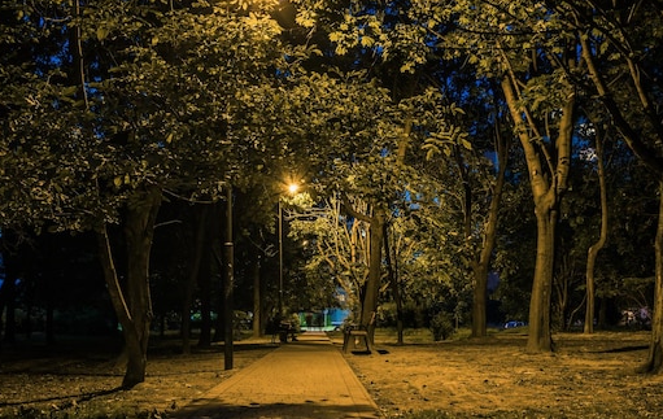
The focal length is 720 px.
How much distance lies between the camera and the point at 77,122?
987 cm

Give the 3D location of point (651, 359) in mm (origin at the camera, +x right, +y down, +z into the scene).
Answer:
(6159, 2898, 14029)

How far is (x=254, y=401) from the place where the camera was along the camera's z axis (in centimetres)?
1140

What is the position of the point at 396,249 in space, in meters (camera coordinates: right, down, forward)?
(2.97, 1.85, 33.14)

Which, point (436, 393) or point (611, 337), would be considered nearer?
point (436, 393)

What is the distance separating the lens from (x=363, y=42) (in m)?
13.7

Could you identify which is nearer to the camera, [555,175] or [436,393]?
[436,393]

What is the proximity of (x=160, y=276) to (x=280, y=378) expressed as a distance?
2814 cm

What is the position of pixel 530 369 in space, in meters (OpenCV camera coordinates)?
(4.44, 3.58, 16.22)

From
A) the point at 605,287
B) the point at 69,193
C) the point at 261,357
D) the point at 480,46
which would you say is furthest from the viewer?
the point at 605,287

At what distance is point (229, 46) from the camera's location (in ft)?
35.7

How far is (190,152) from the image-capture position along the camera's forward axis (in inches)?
409

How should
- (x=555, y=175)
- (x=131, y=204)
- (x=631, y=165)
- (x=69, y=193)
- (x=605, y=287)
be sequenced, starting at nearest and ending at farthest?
(x=131, y=204) < (x=69, y=193) < (x=555, y=175) < (x=631, y=165) < (x=605, y=287)

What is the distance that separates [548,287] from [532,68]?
666 centimetres

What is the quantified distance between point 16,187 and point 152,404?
4.13 m

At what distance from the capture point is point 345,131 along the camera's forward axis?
13.1 metres

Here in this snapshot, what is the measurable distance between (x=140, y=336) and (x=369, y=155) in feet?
19.2

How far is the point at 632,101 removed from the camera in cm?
2012

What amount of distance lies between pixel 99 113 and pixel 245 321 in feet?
190

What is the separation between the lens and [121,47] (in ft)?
54.8

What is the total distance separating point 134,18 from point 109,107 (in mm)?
2342

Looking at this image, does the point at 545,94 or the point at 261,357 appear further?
the point at 261,357

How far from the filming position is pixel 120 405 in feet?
36.2
